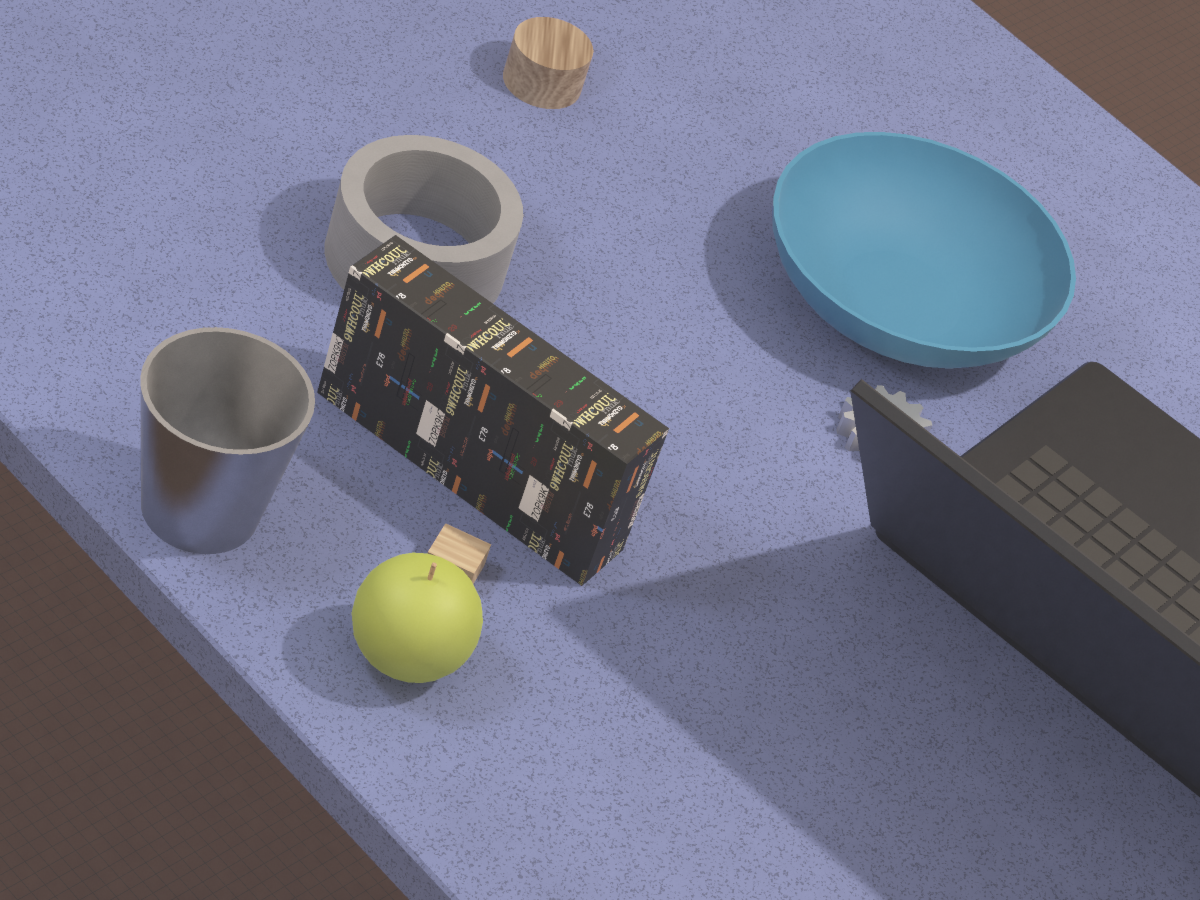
(1) From the cup seen at (221, 410), how far is the spot at (1101, 448) in m?
Solution: My estimate is 0.50 m.
(2) From the box seen at (490, 409), how far is the bowl seen at (920, 250) in m?
Solution: My estimate is 0.38 m.
(3) From the spot at (969, 107), how far is the spot at (370, 593) in m?
Solution: My estimate is 0.64 m.
